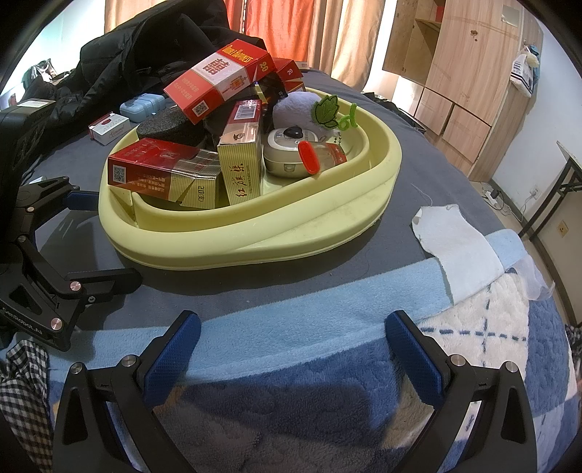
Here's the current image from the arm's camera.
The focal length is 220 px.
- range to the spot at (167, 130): 153 millimeters
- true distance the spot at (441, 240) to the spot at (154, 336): 188 millimeters
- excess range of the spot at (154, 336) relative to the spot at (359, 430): 22 millimeters
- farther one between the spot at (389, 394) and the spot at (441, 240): the spot at (441, 240)
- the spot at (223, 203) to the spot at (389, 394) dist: 147 millimeters
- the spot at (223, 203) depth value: 142 millimeters
